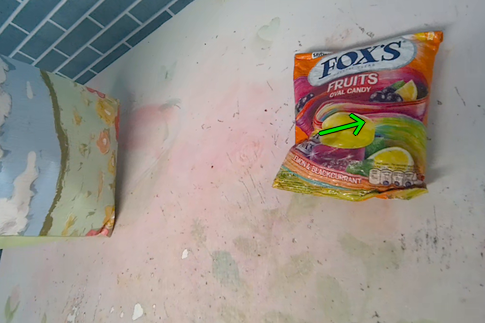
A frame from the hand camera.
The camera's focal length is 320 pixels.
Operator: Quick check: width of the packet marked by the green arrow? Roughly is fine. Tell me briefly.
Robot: Maybe 11 centimeters.
